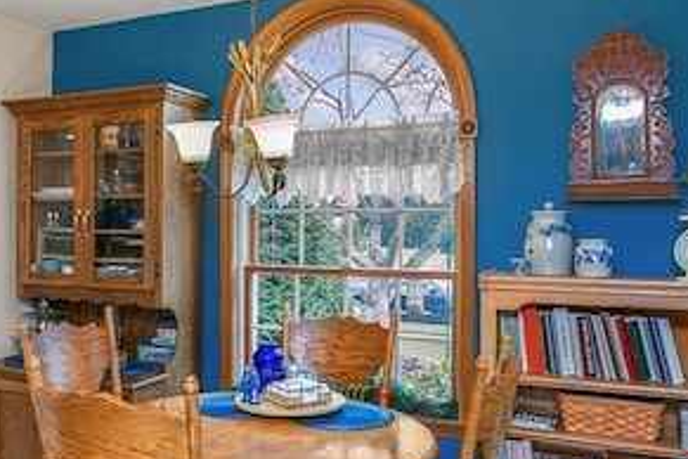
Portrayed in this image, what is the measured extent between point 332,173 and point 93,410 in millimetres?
2015

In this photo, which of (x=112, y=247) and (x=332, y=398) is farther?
(x=112, y=247)

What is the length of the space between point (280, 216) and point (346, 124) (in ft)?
1.93

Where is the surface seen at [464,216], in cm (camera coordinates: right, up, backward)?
(50, 6, -328)

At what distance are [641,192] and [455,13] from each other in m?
1.09

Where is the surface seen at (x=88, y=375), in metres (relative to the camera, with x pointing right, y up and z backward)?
(-1.06, -0.60, -2.92)

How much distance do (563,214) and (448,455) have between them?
1176 millimetres

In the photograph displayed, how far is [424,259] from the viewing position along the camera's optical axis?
3.43 m

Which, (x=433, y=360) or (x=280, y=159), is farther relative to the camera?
(x=433, y=360)

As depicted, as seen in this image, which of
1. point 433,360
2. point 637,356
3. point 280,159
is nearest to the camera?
point 280,159

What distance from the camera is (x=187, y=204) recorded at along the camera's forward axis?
12.0ft

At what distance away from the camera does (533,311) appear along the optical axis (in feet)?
9.60

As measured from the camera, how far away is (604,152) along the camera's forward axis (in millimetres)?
3059

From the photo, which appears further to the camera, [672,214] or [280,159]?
[672,214]

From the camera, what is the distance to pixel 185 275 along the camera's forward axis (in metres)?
3.63

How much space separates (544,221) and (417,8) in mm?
1118

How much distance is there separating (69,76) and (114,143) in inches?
32.7

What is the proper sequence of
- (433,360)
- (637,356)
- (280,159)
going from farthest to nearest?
(433,360) → (637,356) → (280,159)

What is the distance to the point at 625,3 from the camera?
3.09m

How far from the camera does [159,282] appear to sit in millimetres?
3448

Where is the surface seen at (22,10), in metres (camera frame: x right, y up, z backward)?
(-1.70, 1.16, -3.72)

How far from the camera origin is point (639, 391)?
274 cm

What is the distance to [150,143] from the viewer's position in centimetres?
344
